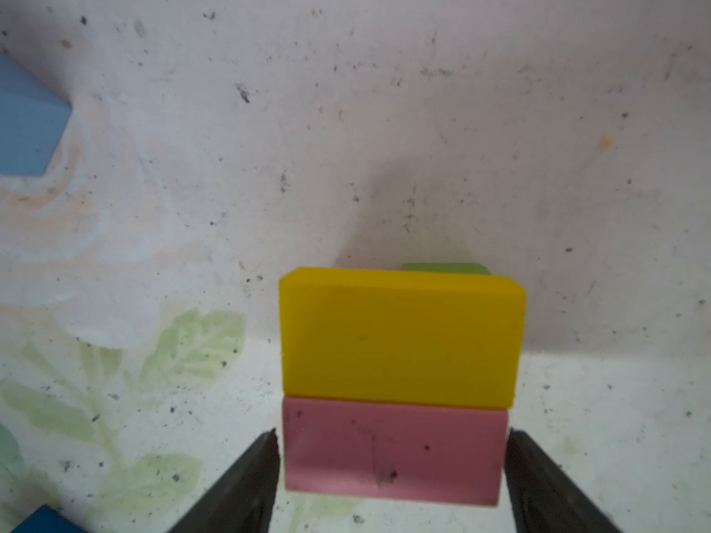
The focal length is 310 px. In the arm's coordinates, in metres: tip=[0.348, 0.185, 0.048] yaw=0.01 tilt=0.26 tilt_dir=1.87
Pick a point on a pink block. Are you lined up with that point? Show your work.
Pink block: pixel (359, 449)
Going straight down, the gripper lands at: (389, 449)
Offset right in the picture ≈ -0.008 m
Offset up in the picture ≈ 0.008 m
Picture right, in the arm's axes = (cos(yaw), sin(yaw)) = (cos(0.01), sin(0.01)) = (1.000, 0.010)
Picture up, in the arm's axes = (-sin(yaw), cos(yaw)) = (-0.010, 1.000)
Move = offset right × picture right + offset up × picture up = -0.008 × (1.000, 0.010) + 0.008 × (-0.010, 1.000) = (-0.008, 0.008) m
Target = tip + move = (0.348, 0.185) + (-0.008, 0.008) = (0.340, 0.193) m
Length of the move = √((-0.008)² + 0.008²) = 0.011 m
Lined up (within 0.02 m)? 0.011 < 0.02, so yes
